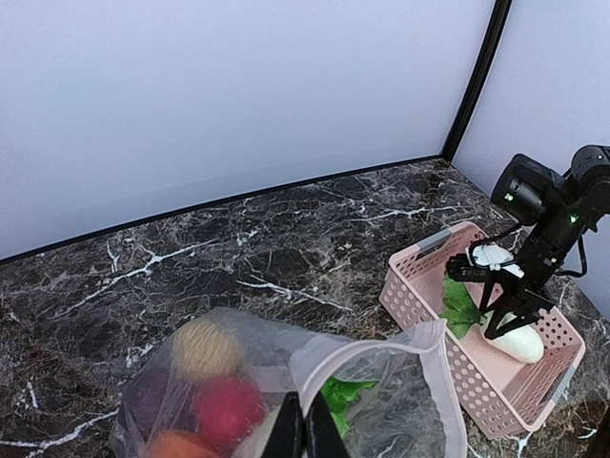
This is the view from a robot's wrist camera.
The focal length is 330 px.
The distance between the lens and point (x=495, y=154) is 0.75 m.
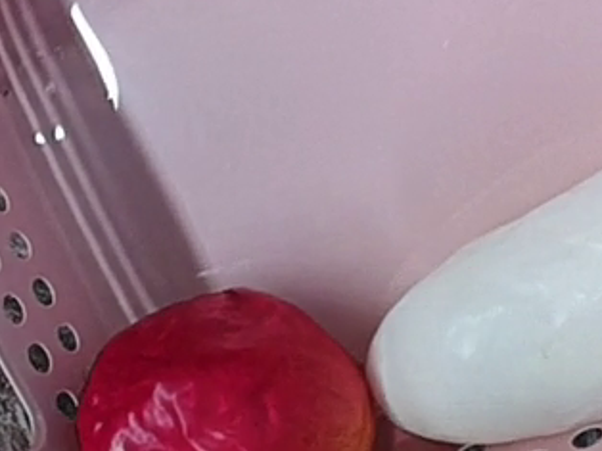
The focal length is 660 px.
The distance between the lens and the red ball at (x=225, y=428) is 0.13 m.
